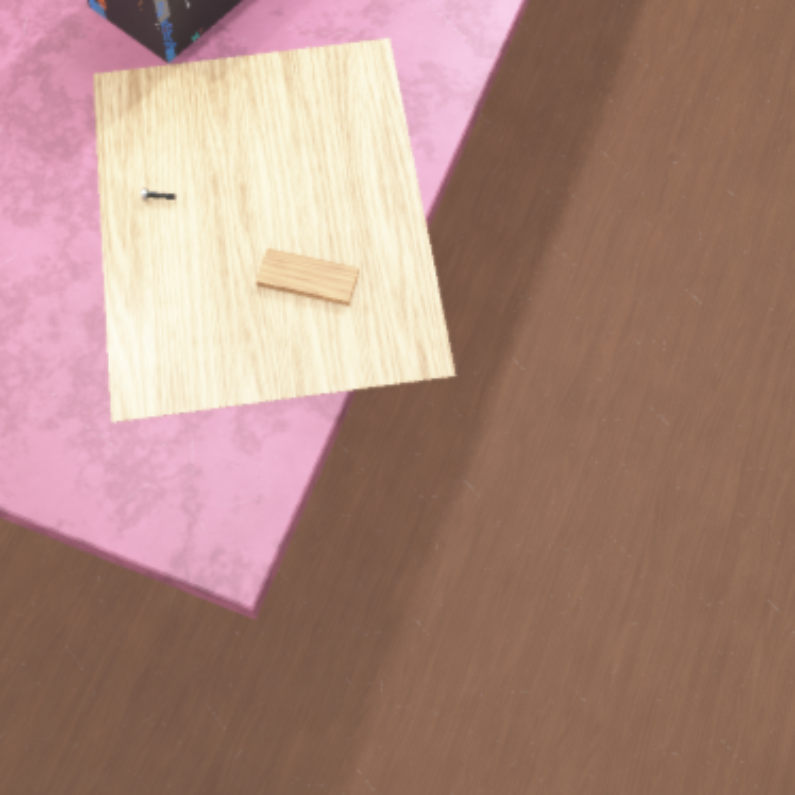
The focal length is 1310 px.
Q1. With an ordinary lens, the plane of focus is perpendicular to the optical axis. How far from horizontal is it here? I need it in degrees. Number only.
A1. 25

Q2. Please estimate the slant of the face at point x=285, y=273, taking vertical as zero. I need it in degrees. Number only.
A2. 90

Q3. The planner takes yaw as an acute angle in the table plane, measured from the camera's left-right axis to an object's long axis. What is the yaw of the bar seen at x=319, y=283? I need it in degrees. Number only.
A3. 14

